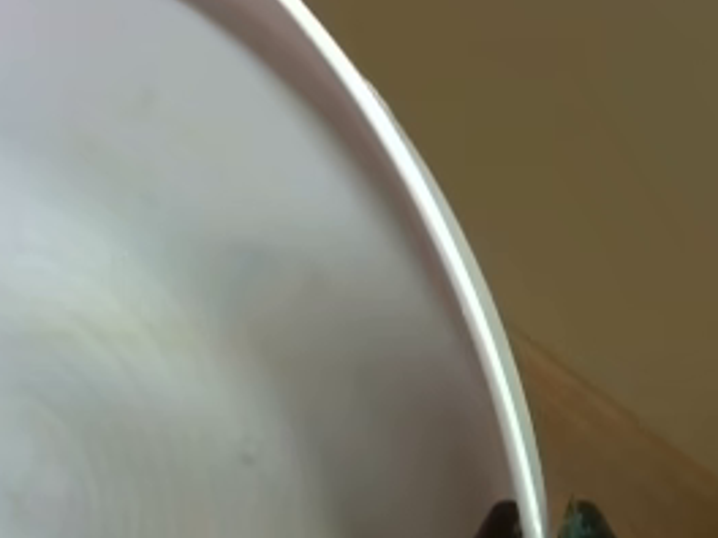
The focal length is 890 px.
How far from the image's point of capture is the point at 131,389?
0.135 meters

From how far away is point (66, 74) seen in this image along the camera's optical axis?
127 mm

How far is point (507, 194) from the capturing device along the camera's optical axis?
57.9 centimetres

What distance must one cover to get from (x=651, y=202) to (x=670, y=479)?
0.254 meters

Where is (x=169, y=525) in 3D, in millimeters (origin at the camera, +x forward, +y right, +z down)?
(135, -26, 36)

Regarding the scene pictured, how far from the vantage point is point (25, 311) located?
14.3cm

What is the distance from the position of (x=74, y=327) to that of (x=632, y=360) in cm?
57.2

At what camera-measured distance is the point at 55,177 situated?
5.25 inches

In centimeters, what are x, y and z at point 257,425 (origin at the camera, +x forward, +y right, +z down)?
(12.5, -1.3, 2.1)

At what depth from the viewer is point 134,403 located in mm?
136

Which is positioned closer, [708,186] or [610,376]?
[708,186]

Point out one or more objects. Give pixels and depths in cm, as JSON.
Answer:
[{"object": "plate", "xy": [91, 275], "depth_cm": 13.5}]

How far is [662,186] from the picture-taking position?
547 mm

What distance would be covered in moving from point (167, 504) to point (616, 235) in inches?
19.35

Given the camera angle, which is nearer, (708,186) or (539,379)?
(708,186)

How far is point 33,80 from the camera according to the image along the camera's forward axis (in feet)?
0.427

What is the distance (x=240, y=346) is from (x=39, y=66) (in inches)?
1.84

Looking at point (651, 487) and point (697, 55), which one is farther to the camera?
point (651, 487)
